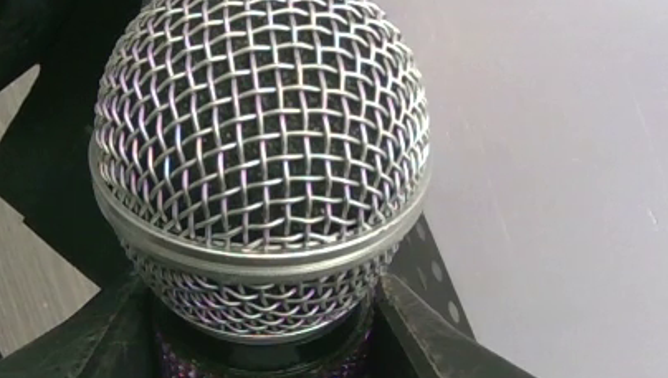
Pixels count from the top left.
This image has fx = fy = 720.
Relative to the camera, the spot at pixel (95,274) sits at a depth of 21.7 centimetres.
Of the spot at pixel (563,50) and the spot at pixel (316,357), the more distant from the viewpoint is the spot at pixel (563,50).
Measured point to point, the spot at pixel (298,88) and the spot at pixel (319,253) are 2.2 centimetres apart.
